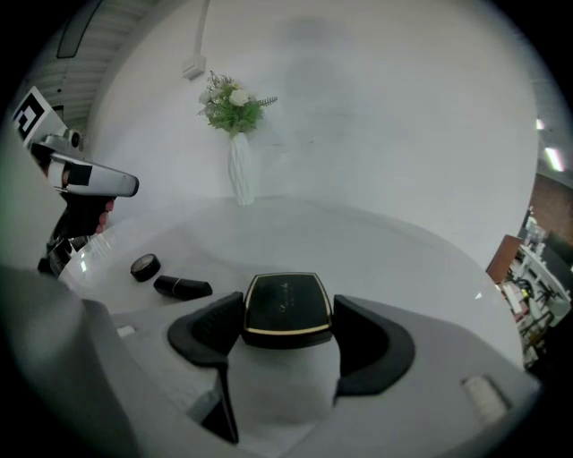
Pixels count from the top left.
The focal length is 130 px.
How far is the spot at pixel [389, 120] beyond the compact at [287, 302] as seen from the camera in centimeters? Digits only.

17.0

